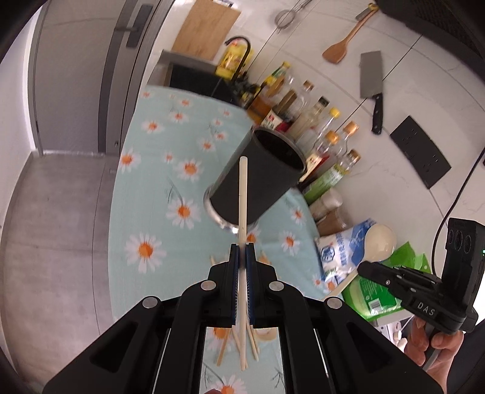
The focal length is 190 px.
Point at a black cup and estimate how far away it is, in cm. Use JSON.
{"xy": [276, 166], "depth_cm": 23.3}
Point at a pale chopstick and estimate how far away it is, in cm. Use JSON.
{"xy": [243, 161], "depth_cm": 14.9}
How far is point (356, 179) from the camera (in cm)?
44.4
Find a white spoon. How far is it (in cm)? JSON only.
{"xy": [379, 242], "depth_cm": 15.9}
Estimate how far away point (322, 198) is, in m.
0.457
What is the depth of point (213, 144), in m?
0.463
